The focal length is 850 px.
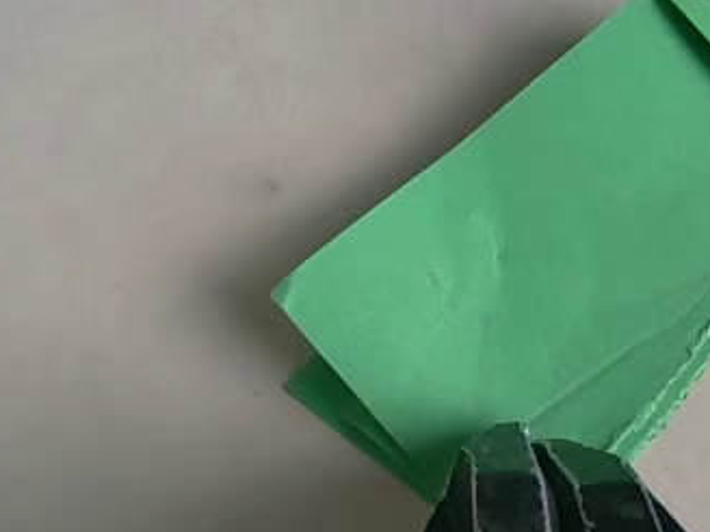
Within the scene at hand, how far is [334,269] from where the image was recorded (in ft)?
0.365

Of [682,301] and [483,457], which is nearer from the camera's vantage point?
[483,457]

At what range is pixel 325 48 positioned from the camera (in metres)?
0.135

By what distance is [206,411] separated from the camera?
107mm

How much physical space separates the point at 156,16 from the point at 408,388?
0.232 ft

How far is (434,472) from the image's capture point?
103 mm

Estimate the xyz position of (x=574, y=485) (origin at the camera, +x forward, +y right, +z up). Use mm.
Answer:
(79, 21, -21)

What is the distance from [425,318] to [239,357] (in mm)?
24

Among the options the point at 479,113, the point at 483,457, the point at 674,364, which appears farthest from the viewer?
the point at 479,113

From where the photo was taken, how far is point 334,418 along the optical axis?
107 millimetres

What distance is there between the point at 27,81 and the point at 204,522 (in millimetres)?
70

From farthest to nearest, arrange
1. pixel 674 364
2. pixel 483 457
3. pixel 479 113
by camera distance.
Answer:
pixel 479 113
pixel 674 364
pixel 483 457

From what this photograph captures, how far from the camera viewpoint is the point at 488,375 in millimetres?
108

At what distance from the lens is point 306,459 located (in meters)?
0.104

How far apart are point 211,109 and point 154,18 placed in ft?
0.062

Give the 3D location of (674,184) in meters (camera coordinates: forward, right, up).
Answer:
(0.120, 0.046, 0.012)

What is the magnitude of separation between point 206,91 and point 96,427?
2.04 inches

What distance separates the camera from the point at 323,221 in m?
0.120

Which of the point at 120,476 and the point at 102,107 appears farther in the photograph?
the point at 102,107

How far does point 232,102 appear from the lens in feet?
0.427

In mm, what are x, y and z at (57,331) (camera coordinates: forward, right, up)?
(113, -37, -9)

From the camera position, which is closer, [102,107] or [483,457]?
[483,457]
